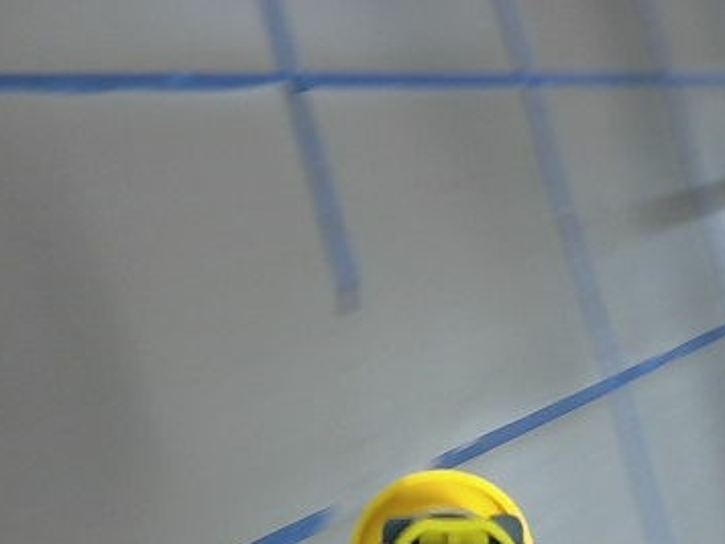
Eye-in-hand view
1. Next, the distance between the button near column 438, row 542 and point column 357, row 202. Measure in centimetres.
39.8
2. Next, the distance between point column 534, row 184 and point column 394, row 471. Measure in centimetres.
25.9
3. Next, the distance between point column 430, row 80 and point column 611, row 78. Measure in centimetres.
22.5
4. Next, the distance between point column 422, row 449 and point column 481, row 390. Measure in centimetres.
6.8
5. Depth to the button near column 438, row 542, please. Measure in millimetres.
178
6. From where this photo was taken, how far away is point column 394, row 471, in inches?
20.6
